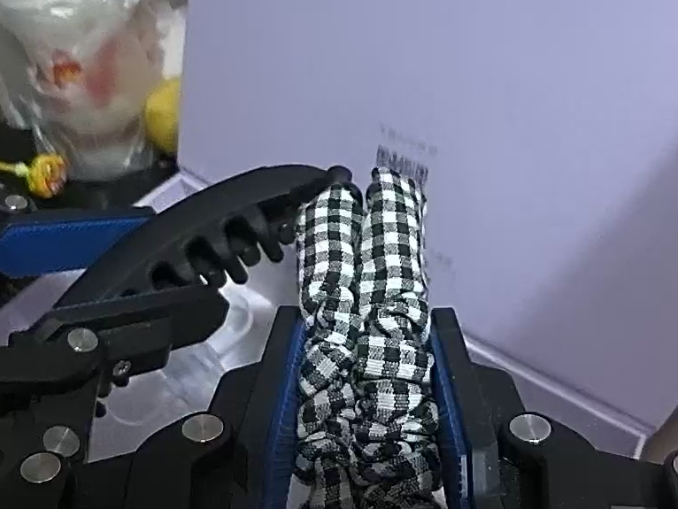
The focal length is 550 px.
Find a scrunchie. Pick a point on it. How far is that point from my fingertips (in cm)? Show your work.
Where the fingertips would meet: at (371, 329), depth ≈ 12.9 cm
Scrunchie: at (365, 355), depth ≈ 9.9 cm
Forward = object depth - fingertip depth = 9.9 - 12.9 = -3.0 cm
Right of the fingertips ≈ -0.1 cm
Down from the fingertips ≈ -0.3 cm
Straight-line distance = √(forward² + right² + down²) = √((-3.0)² + (-0.1)² + (-0.3)²) = 3.0 cm
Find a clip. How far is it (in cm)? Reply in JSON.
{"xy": [192, 235], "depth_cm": 14.7}
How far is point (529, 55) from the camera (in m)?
0.14
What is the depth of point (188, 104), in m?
0.23
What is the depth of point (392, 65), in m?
0.16
